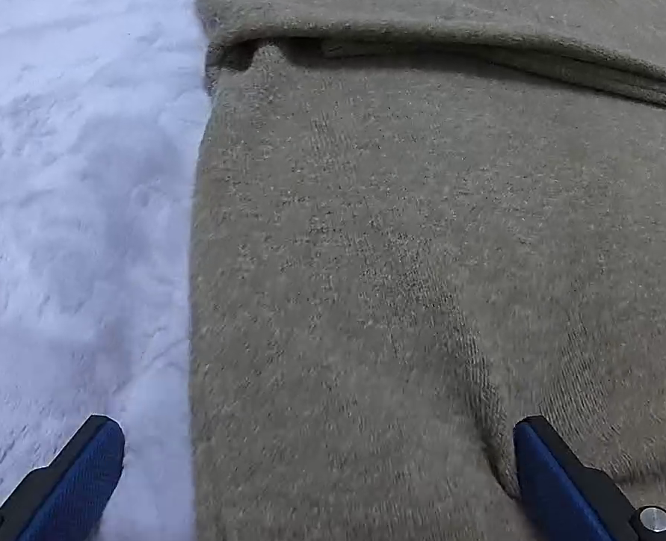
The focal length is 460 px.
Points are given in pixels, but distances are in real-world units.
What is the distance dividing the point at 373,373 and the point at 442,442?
22 mm

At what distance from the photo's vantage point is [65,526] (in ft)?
0.217

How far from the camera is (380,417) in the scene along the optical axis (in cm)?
9.5

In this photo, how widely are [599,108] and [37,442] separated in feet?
0.757

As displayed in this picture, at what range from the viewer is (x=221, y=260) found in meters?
0.114

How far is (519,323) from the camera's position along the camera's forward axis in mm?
110

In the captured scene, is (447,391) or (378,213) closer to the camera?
(447,391)

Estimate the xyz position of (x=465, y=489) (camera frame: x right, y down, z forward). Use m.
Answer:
(0.029, 0.047, 0.088)

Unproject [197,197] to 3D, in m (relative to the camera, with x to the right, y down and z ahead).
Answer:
(-0.038, -0.021, 0.125)

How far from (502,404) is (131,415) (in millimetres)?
85

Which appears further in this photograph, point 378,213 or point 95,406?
point 378,213

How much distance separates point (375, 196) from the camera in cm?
12.8

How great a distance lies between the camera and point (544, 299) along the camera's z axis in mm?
113

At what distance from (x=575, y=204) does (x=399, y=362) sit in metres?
0.081

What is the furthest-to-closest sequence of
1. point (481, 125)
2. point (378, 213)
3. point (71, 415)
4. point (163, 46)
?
1. point (163, 46)
2. point (481, 125)
3. point (378, 213)
4. point (71, 415)

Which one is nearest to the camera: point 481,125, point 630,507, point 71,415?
point 630,507

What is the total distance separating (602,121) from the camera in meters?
0.163

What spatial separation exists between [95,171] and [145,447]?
9.0cm

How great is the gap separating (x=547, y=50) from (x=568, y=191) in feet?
0.260

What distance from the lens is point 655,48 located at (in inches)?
8.64

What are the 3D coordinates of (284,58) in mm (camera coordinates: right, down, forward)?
(-18, -81, 161)

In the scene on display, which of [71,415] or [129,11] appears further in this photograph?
[129,11]

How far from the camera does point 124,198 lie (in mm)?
126
